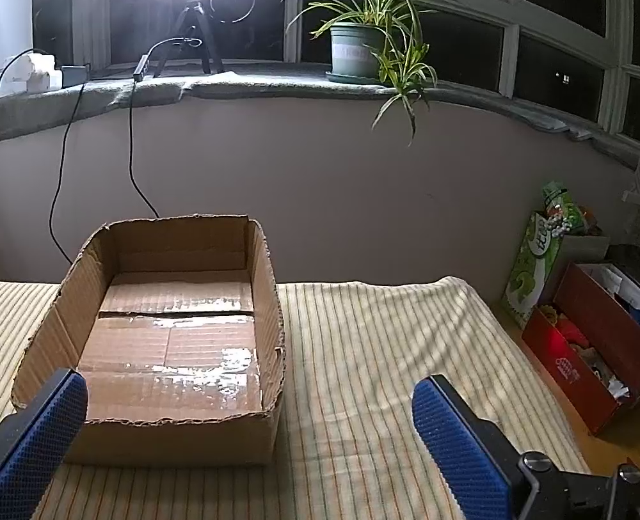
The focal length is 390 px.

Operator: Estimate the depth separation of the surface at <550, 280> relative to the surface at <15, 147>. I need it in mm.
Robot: ~198 mm
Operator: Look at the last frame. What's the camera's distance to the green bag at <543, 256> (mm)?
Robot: ~756 mm
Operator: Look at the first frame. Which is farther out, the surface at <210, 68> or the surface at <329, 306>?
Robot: The surface at <210, 68>
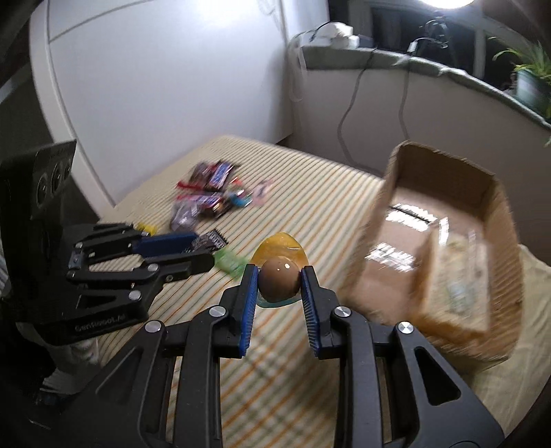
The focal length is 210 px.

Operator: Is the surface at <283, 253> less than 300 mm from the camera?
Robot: Yes
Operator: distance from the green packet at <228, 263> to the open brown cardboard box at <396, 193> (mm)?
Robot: ~238 mm
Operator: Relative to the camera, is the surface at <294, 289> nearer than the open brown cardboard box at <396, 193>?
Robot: Yes
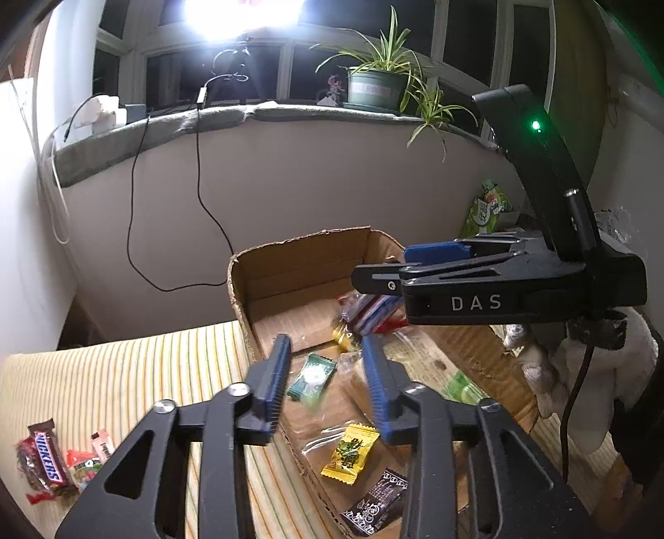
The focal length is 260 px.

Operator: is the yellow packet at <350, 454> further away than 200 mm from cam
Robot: No
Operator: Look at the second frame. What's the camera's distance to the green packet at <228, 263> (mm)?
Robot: ~223 mm
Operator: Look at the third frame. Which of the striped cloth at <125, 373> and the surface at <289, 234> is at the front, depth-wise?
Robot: The striped cloth at <125, 373>
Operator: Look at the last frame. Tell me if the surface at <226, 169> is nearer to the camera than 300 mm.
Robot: No
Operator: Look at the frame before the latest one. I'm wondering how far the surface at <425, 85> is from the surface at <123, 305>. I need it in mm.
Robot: ~630 mm
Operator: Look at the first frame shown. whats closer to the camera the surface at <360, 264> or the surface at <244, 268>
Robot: The surface at <244, 268>
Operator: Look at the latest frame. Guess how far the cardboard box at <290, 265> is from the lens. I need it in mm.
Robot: ~268 mm
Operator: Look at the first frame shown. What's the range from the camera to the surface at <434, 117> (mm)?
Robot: ~663 mm
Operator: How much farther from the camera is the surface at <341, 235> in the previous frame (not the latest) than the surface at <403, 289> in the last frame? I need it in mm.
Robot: 127 mm
